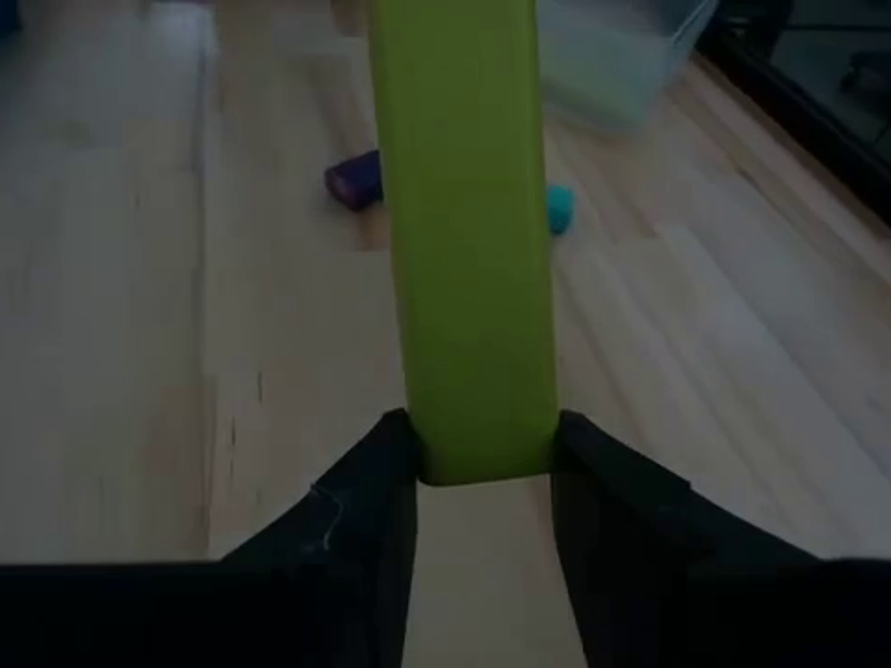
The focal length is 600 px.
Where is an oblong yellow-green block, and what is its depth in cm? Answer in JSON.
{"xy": [453, 54], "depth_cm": 8.4}
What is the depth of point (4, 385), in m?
0.217
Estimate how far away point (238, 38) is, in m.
0.415
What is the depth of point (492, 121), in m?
0.087
